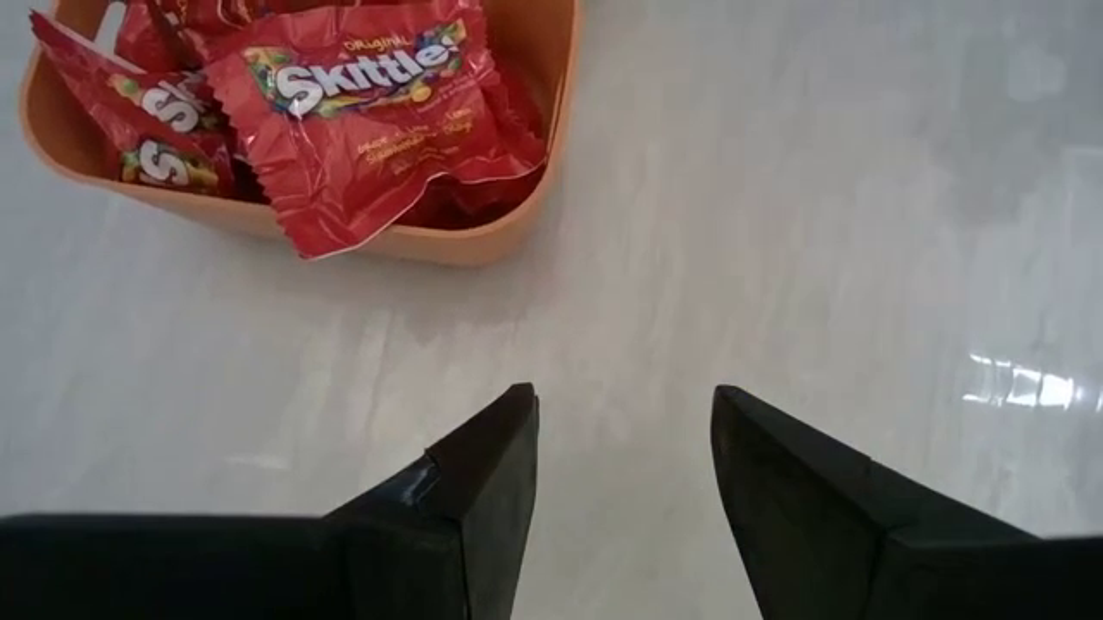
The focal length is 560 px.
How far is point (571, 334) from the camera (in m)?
0.21
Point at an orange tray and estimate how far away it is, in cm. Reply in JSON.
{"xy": [545, 40], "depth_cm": 19.3}
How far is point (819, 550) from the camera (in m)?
0.07
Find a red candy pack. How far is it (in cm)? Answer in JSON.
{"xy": [354, 86], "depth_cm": 15.3}
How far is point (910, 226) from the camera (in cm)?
22.4
